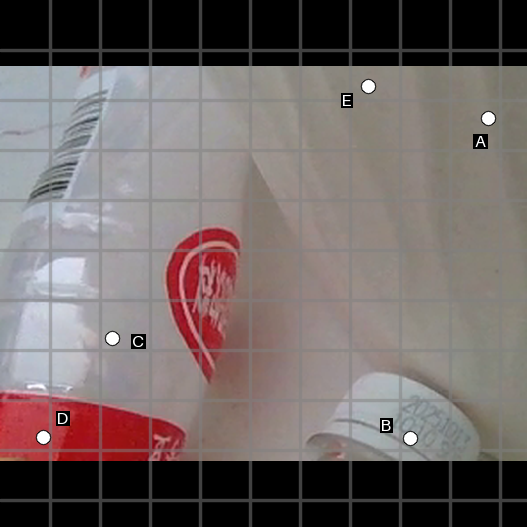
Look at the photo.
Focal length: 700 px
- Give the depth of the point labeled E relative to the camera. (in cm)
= 7.1
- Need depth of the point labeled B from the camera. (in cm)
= 12.6
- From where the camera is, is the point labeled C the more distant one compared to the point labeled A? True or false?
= true
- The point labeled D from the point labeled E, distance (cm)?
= 10.3
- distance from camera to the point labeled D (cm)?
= 14.3
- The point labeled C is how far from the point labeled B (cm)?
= 6.5
